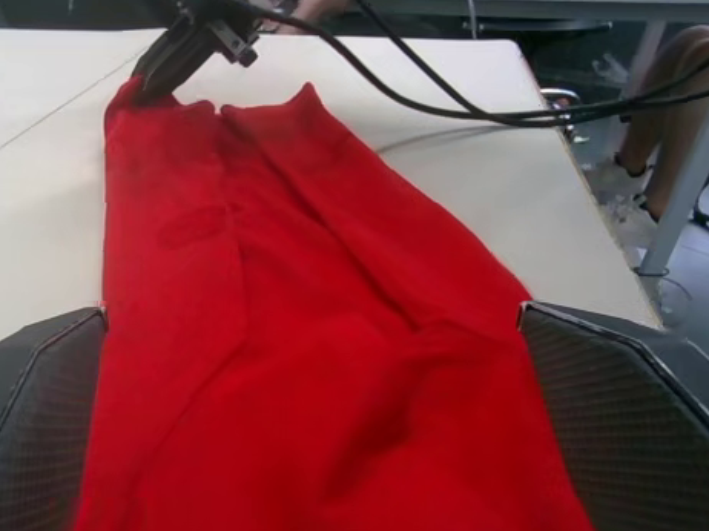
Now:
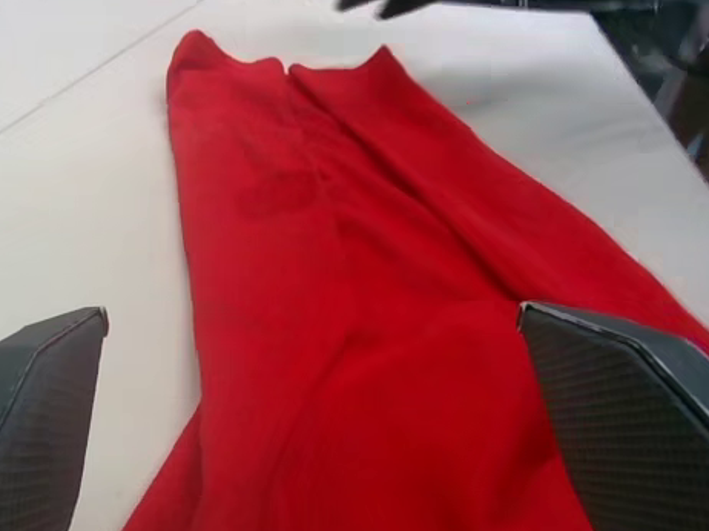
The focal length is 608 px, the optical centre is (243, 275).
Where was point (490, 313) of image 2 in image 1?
[365, 322]
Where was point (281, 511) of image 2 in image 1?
[149, 501]
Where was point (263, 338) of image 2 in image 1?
[156, 355]
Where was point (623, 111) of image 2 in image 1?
[531, 130]
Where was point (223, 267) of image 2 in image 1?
[131, 295]
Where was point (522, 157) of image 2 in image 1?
[427, 179]
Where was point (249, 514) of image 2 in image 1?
[119, 505]
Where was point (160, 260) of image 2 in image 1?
[79, 291]
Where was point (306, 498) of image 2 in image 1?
[172, 489]
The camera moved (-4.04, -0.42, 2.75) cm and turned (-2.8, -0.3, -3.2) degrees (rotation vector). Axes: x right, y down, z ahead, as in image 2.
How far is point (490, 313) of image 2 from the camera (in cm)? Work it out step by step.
Same point in image 1: (365, 322)
Lens distortion: small
Corrected for the turn = (365, 322) rotated by (2.8, 0.3, 3.2) degrees = (366, 299)
Disparity in x = 366 - 490 = -124 px
Pixels from centre = 366 - 243 = 123 px
Depth = (focal length * move right - pixels from centre * move ahead) / disparity = (608 * (-4.04) - 123 * 2.75) / (-124) = (-2456.32 - 338.25) / (-124) = -2794.57 / (-124) = 22.5 cm
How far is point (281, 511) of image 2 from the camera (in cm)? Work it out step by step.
Same point in image 1: (149, 501)
Lens distortion: small
Corrected for the turn = (149, 501) rotated by (2.8, 0.3, 3.2) degrees = (142, 462)
Disparity in x = 142 - 281 = -139 px
Pixels from centre = 142 - 243 = -101 px
Depth = (focal length * move right - pixels from centre * move ahead) / disparity = (608 * (-4.04) - (-101) * 2.75) / (-139) = (-2456.32 - (-277.75)) / (-139) = -2178.57 / (-139) = 15.7 cm
